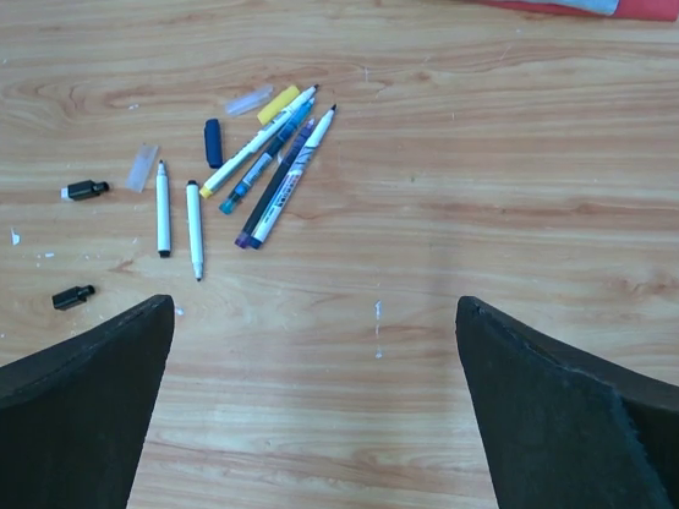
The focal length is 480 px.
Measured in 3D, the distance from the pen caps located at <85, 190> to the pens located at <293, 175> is 7 in.
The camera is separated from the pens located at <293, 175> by 15 in.
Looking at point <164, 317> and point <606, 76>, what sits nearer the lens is point <164, 317>.
